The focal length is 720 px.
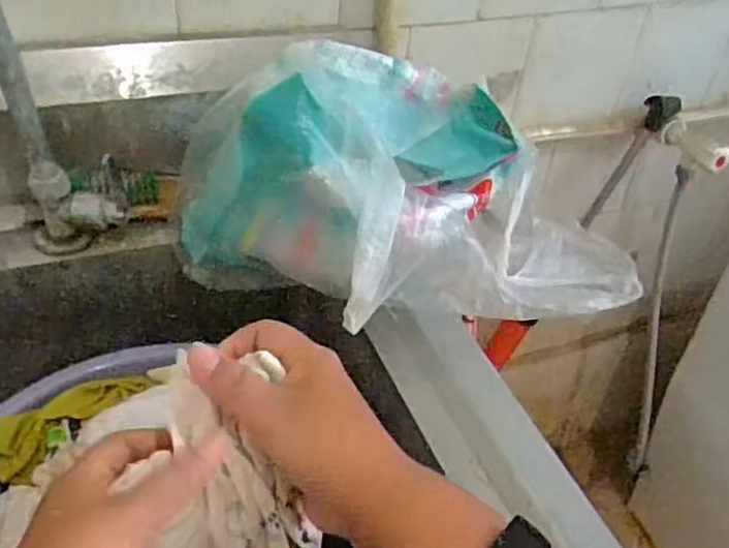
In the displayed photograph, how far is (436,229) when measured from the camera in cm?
52.1

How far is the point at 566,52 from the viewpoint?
798mm

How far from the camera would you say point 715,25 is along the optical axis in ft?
2.819

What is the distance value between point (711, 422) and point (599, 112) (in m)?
0.474

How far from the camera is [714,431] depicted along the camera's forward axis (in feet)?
3.306

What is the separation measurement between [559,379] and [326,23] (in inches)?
30.06

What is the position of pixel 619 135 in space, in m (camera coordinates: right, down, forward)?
(0.308, -0.167, 0.872)

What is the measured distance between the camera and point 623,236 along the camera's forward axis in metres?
1.067

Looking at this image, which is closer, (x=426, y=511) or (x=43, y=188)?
(x=426, y=511)

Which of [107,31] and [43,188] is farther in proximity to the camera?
[107,31]

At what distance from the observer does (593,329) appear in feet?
3.809

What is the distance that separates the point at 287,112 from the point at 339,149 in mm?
40

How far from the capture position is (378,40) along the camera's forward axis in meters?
0.686

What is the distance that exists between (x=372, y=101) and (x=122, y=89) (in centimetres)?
21.1

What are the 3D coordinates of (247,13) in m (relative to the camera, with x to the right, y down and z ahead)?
(-0.102, -0.226, 0.627)

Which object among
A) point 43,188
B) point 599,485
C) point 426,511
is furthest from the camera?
point 599,485

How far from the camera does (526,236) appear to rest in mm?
610

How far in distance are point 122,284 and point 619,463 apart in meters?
0.987

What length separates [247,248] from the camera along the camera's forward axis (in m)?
0.558

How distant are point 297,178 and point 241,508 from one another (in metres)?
0.206

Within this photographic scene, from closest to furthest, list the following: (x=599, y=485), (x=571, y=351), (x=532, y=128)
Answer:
(x=532, y=128) < (x=571, y=351) < (x=599, y=485)

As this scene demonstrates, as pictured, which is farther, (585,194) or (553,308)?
(585,194)

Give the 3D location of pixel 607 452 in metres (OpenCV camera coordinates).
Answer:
(0.438, 0.320, 1.295)
